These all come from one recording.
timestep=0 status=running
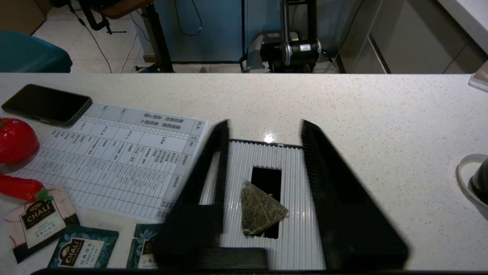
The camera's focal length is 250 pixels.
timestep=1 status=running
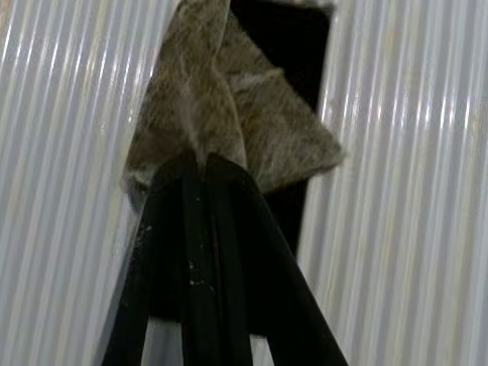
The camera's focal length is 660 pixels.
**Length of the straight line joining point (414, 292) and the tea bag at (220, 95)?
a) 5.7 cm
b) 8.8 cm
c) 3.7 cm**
a)

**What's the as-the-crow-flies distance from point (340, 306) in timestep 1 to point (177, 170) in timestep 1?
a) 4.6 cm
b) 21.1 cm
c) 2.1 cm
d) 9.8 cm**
a)

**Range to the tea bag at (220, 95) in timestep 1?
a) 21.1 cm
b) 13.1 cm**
b)

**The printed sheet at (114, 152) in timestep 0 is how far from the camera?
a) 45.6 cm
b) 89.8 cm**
a)

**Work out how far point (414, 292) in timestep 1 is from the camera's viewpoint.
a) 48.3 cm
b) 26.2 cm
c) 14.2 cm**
c)

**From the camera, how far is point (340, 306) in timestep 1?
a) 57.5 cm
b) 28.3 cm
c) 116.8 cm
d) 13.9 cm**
d)

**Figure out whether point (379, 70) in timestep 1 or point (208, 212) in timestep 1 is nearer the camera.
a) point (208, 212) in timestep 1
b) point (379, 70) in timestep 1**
a)

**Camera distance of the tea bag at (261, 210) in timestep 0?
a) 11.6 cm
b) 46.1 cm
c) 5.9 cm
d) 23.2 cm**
d)

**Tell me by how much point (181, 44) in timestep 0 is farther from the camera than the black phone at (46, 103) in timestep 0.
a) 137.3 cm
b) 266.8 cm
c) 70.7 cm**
a)

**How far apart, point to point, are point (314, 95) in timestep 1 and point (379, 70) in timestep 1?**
1.4 cm.

